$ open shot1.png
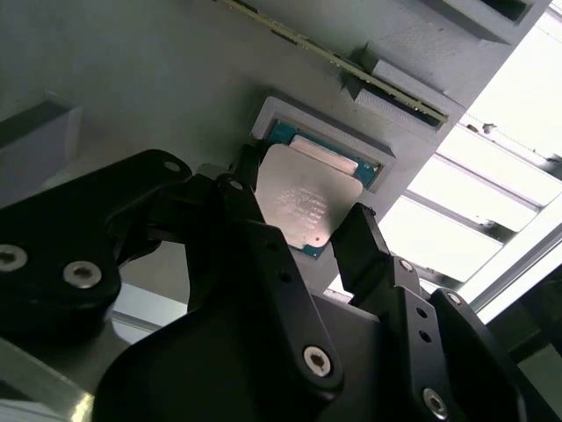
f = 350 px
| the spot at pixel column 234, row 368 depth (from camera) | 6 cm |
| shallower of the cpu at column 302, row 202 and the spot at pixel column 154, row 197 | the spot at pixel column 154, row 197 |
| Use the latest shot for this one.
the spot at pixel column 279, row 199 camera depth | 15 cm |
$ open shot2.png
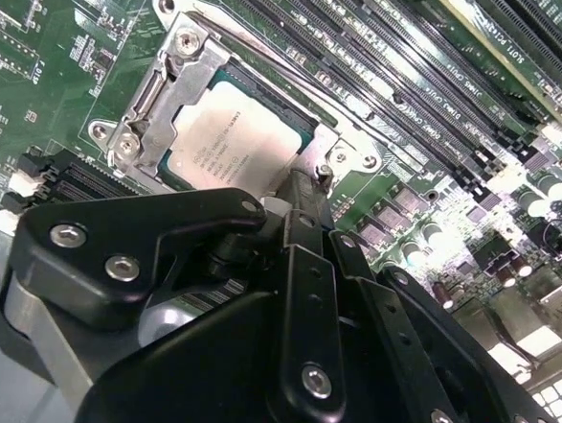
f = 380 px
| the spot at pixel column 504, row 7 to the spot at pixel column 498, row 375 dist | 11 cm |
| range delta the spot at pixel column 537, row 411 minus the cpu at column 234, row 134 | -6 cm |
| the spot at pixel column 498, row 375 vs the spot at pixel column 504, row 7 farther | the spot at pixel column 504, row 7 |
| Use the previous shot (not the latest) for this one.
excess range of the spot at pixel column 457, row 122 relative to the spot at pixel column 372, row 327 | 5 cm |
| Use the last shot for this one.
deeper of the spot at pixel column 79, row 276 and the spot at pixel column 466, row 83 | the spot at pixel column 466, row 83 |
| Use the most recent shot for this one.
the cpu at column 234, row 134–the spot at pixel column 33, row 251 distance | 9 cm |
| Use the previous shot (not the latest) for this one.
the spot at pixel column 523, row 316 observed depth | 141 cm |
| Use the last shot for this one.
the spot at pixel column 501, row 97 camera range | 14 cm |
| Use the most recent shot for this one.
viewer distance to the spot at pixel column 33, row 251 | 7 cm |
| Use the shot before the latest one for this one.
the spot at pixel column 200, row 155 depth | 15 cm |
